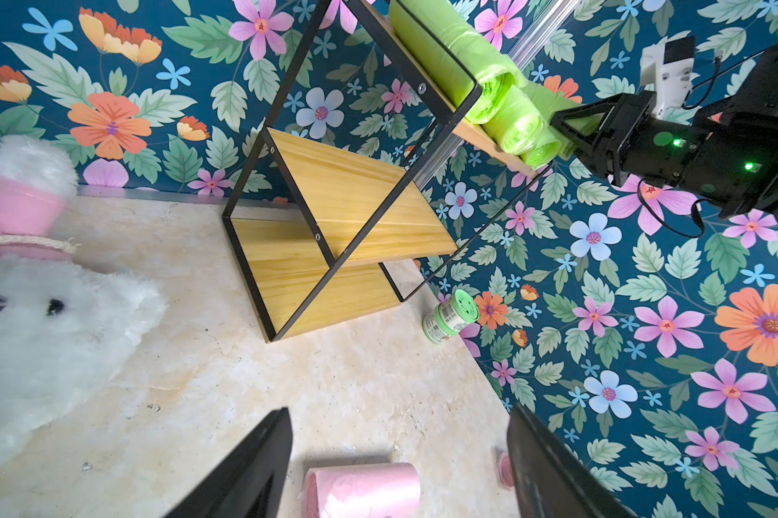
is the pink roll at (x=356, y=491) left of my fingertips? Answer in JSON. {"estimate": true}
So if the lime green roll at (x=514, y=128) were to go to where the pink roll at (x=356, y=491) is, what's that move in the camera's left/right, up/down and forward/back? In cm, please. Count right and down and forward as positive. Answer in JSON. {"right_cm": -15.7, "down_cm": 35.2, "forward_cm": 3.4}
